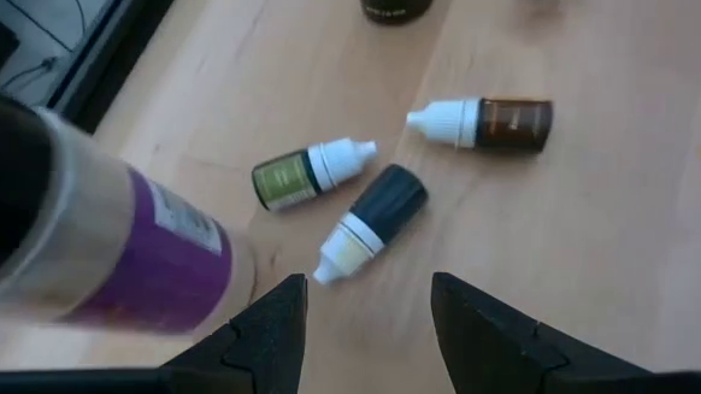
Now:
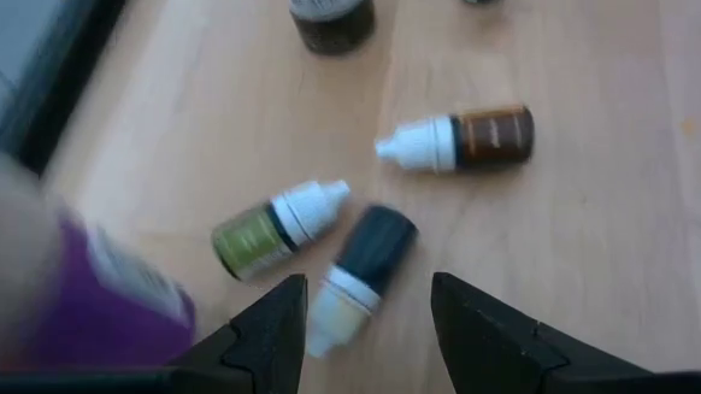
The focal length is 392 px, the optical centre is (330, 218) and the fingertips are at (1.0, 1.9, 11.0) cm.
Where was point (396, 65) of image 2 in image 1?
[444, 43]
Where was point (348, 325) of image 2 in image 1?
[353, 263]
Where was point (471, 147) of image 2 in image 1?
[491, 130]
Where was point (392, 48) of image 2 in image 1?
[443, 25]
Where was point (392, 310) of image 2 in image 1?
[393, 259]
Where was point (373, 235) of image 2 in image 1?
[388, 192]
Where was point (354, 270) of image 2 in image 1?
[365, 218]
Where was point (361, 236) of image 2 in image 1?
[377, 191]
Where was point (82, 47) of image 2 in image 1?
out of view
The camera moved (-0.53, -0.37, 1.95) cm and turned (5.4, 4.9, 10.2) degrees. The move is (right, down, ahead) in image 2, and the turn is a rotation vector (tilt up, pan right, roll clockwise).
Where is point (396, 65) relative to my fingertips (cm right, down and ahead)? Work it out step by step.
Same point in image 1: (444, 43)
Lens distortion: small
Without the rotation = (444, 43) rotated by (-5.4, -4.9, -10.2) degrees = (377, 75)
Parallax in x = 377 - 396 = -19 px
Pixels from centre = 377 - 330 = 47 px
Depth = (focal length * move right - pixels from centre * move ahead) / parallax = (392 * (-0.53) - 47 * 1.95) / (-19) = (-207.76 - 91.65) / (-19) = -299.41 / (-19) = 15.8 cm
Right of the camera = (x - centre x) * depth / focal length = (396 - 330) * 15.8 / 392 = 2.7 cm
Down from the camera = (y - centre y) * depth / focal length = (65 - 218) * 15.8 / 392 = -6.2 cm
From the fingertips = (right, down, depth) - fingertips = (2.7, -6.2, 15.8) - (1.0, 1.9, 11.0) = (1.7, -8.1, 4.8) cm
Between the fingers? no
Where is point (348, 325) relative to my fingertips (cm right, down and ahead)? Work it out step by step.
Same point in image 1: (353, 263)
Lens distortion: small
Without the rotation = (353, 263) rotated by (-5.4, -4.9, -10.2) degrees = (331, 299)
Parallax in y = 299 - 325 = -26 px
Pixels from centre = 299 - 218 = 81 px
Depth = (focal length * move down - pixels from centre * move ahead) / parallax = (392 * (-0.37) - 81 * 1.95) / (-26) = (-145.04 - 157.95) / (-26) = -302.99 / (-26) = 11.7 cm
Right of the camera = (x - centre x) * depth / focal length = (348 - 330) * 11.7 / 392 = 0.5 cm
Down from the camera = (y - centre y) * depth / focal length = (325 - 218) * 11.7 / 392 = 3.2 cm
From the fingertips = (right, down, depth) - fingertips = (0.5, 3.2, 11.7) - (1.0, 1.9, 11.0) = (-0.5, 1.3, 0.7) cm
Between the fingers? maybe
